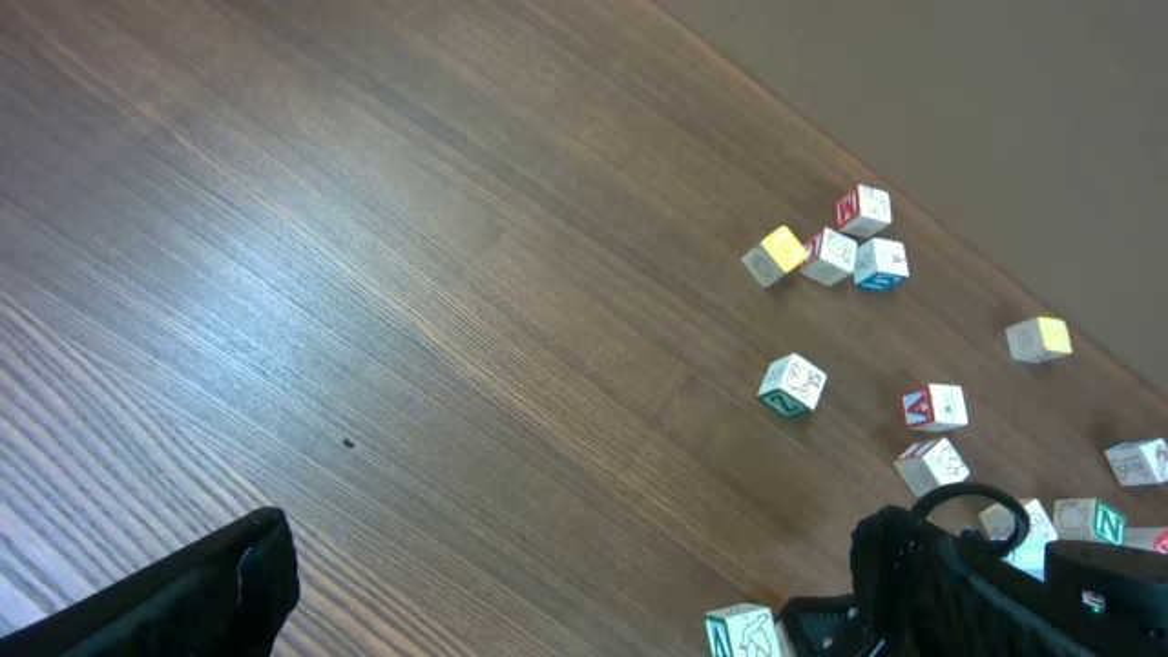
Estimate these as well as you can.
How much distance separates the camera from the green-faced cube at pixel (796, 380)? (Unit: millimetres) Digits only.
405

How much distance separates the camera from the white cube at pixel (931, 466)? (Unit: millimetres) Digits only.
412

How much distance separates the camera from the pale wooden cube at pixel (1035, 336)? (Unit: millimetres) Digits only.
495

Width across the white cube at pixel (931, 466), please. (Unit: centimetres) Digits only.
4.0

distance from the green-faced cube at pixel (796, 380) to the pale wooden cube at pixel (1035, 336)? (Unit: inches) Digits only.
10.0

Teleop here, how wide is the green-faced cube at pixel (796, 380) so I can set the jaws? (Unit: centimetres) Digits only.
3.9

